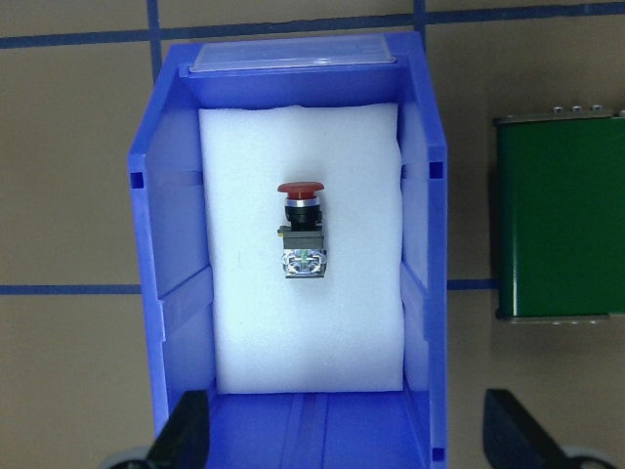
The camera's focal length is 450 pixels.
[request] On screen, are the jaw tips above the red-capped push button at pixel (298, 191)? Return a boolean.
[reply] False.
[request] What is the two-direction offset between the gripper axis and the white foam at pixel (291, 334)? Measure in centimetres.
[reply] Left: 3.6cm, down: 6.0cm.
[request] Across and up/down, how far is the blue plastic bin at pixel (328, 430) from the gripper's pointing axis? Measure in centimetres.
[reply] Left: 0.3cm, down: 12.2cm.
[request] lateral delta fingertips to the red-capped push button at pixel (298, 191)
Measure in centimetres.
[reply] Left: 2.7cm.
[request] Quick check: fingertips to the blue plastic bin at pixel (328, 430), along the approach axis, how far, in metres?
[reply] Around 0.193m.
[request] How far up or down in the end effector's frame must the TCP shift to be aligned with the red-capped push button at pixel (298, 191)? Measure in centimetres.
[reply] Up: 7.0cm.
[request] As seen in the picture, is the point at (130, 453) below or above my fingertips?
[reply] Below.
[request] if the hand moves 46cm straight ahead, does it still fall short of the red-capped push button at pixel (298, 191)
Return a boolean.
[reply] False
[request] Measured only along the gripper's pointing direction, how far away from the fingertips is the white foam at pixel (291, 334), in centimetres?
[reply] Around 24.5cm.
